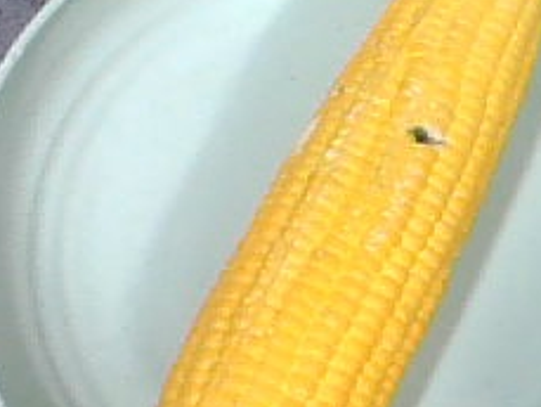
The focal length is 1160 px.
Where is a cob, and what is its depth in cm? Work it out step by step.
Pixel: (308, 330)
Edge pixels: (297, 148), (466, 233)
Span in pixels = sqrt((466 - 297)^2 + (233 - 148)^2) = 189 px
Real span: about 4.4 cm
Depth = focal length * real span / span in pixels = 1160 * 4.4 / 189 = 27.0 cm
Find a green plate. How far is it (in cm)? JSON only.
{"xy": [140, 117], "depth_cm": 29.9}
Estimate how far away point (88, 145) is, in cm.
29.3
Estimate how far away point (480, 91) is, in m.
0.274
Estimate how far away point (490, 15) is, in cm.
28.0
